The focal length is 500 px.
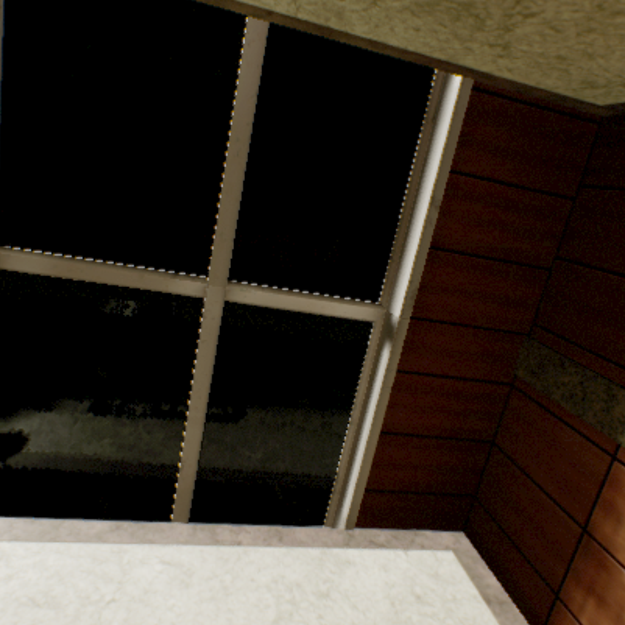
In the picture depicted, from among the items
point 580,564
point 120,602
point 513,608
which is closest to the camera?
point 120,602

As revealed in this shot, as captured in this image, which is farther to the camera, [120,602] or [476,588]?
[476,588]

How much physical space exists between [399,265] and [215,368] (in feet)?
4.85

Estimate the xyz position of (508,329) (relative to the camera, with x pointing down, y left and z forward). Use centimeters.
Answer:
(13, -144, 370)

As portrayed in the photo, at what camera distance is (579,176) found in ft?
11.4

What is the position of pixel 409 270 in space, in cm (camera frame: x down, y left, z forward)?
(-28, -65, 340)

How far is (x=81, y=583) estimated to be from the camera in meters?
2.90

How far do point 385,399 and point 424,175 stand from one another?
158 centimetres

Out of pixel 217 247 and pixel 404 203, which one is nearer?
pixel 217 247

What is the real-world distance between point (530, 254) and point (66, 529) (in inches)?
146

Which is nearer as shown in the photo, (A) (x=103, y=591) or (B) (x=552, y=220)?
(A) (x=103, y=591)

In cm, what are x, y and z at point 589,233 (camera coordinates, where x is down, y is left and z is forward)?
(-52, -182, 333)

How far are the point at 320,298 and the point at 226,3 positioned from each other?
1811 mm

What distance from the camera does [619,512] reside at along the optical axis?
111 inches

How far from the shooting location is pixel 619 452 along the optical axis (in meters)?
2.89

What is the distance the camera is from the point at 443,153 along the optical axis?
10.5 feet

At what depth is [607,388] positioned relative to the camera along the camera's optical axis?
2993 millimetres

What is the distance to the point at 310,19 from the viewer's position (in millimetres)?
2590

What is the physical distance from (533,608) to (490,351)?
68.5 inches

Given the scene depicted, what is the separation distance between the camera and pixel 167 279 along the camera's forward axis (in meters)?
3.22

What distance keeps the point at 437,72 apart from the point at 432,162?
559 millimetres

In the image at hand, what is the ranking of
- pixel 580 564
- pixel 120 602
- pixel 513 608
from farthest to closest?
pixel 513 608 > pixel 580 564 > pixel 120 602

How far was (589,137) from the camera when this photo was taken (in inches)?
134
